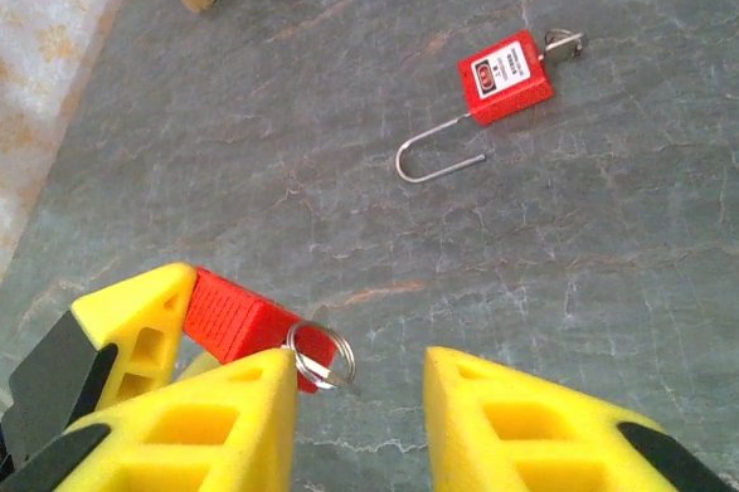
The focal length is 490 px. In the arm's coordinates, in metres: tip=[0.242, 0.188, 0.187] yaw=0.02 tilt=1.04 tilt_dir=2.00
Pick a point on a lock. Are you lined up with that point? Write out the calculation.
Lock: pixel (502, 77)
Going straight down, the gripper lands at: (577, 403)
Offset right in the picture ≈ -0.003 m
Offset up in the picture ≈ 0.168 m
Picture right, in the arm's axes = (cos(yaw), sin(yaw)) = (cos(0.02), sin(0.02)) = (1.000, 0.020)
Picture up, in the arm's axes = (-sin(yaw), cos(yaw)) = (-0.020, 1.000)
Move = offset right × picture right + offset up × picture up = -0.003 × (1.000, 0.020) + 0.168 × (-0.020, 1.000) = (-0.006, 0.168) m
New position = tip + move = (0.242, 0.188) + (-0.006, 0.168) = (0.236, 0.356) m
Length of the move = √((-0.006)² + 0.168²) = 0.168 m
Lined up (within 0.02 m)? 0.168 ≥ 0.02, so no
